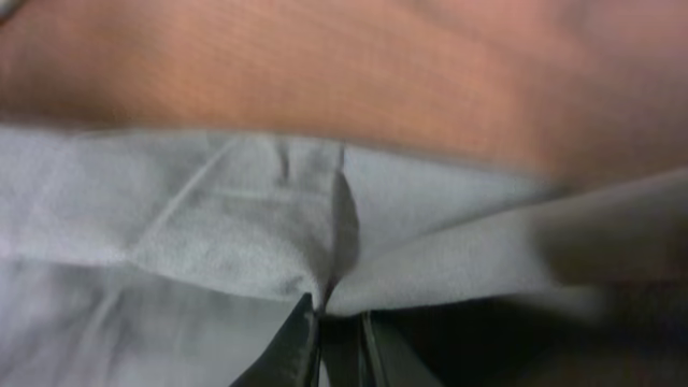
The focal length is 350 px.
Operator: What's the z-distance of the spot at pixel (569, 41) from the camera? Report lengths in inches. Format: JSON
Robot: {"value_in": 5.9}
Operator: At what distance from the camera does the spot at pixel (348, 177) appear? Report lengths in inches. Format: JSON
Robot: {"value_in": 5.6}
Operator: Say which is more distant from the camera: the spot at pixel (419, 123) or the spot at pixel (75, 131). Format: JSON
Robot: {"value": "spot at pixel (75, 131)"}
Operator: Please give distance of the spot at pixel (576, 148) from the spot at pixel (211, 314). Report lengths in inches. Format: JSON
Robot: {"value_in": 6.0}
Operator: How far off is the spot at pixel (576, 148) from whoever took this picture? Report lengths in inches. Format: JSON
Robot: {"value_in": 5.1}
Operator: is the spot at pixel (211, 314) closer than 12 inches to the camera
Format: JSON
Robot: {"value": true}
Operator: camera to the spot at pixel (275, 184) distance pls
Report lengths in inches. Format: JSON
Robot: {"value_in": 5.8}
